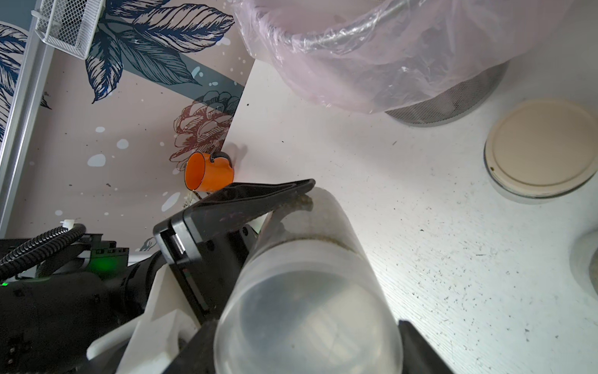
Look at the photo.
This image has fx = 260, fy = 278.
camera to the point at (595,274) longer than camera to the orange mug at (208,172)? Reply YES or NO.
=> NO
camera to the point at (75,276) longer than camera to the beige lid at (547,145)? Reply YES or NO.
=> NO
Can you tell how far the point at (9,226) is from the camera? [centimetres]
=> Seen from the camera, the point at (9,226) lies at a depth of 54.3 centimetres.
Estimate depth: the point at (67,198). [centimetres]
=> The depth of the point at (67,198) is 58.8 centimetres.
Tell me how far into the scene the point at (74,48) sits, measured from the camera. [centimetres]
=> From the lens, the point at (74,48) is about 43.8 centimetres away.
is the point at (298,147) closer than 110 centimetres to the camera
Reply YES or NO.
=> YES
